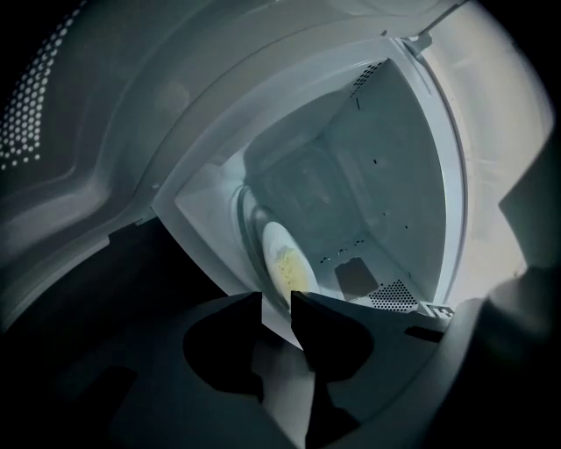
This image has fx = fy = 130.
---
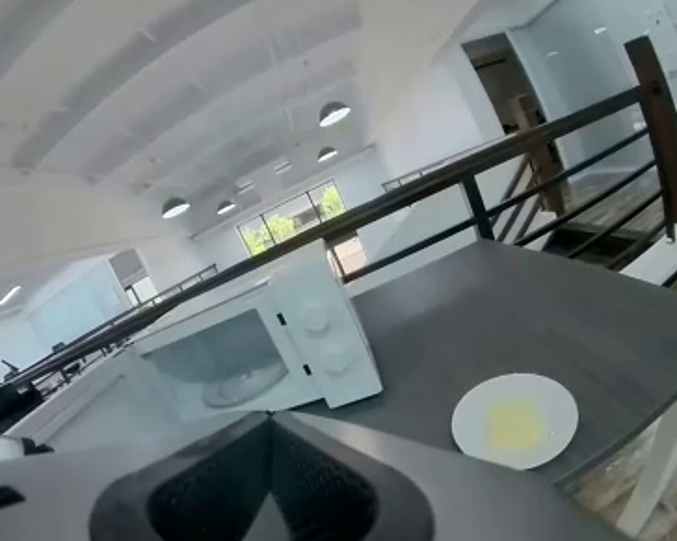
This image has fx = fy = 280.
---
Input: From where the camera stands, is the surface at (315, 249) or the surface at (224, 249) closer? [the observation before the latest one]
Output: The surface at (224, 249).
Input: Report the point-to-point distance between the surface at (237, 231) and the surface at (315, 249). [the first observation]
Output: I'd say 29.3 cm.
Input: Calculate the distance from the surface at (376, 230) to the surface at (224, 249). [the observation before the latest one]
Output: Roughly 33.6 cm in a straight line.
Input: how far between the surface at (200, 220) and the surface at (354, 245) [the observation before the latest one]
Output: About 37.1 cm apart.
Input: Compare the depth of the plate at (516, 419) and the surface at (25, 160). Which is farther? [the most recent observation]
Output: It would be the surface at (25, 160).
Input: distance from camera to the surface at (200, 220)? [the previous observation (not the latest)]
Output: Estimated at 10.6 cm.
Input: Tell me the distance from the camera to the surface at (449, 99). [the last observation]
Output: Its depth is about 372.8 cm.
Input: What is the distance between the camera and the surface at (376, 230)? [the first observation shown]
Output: Depth: 28.6 cm.
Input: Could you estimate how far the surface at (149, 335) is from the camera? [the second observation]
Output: Looks like 46.5 cm.
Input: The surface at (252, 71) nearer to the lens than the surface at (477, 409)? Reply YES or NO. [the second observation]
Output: NO.
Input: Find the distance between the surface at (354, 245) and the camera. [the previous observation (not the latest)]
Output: Roughly 34.3 cm from the viewpoint.
